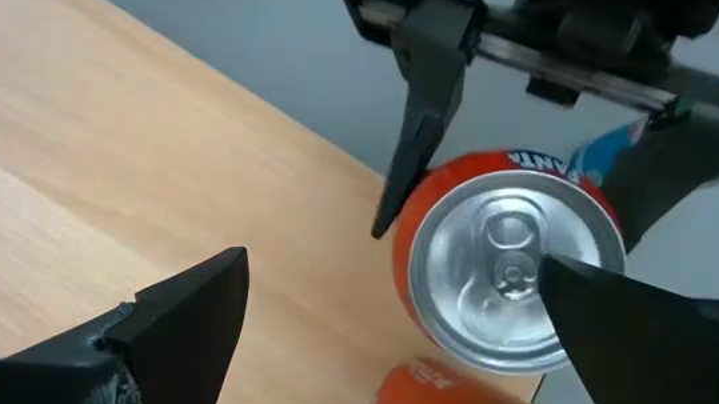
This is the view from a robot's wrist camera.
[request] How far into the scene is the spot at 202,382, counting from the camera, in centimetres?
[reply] about 8.3 cm
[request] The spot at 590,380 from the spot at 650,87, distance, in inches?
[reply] about 4.5 in
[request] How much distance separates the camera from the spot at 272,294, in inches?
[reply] about 9.3 in
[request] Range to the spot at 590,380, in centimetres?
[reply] about 8.8 cm
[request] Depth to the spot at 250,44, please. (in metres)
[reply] about 0.306 m
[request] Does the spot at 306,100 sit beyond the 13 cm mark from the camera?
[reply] yep
